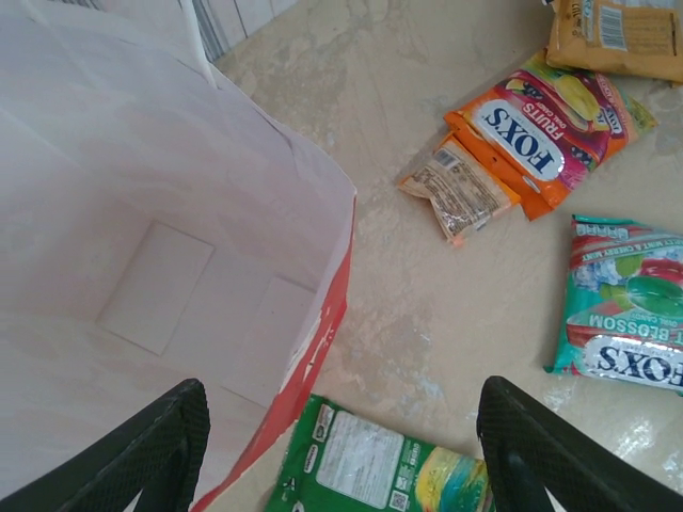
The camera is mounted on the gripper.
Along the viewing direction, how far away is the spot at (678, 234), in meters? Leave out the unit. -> 0.361
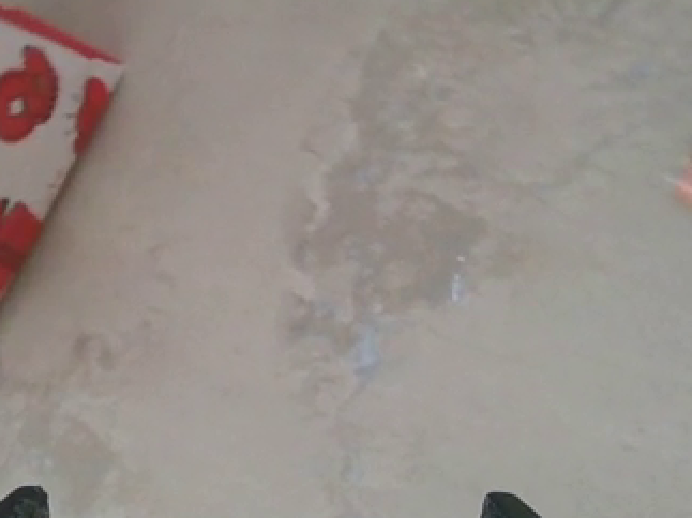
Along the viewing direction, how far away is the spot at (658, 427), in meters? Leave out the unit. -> 0.275
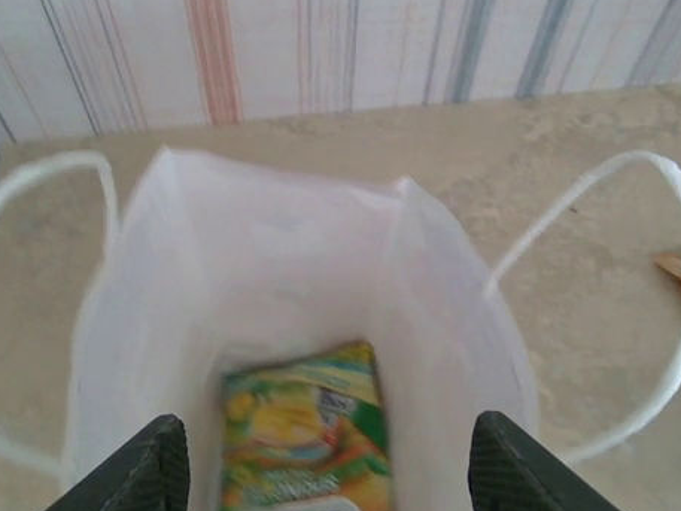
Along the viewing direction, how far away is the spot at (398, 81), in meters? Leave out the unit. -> 0.637
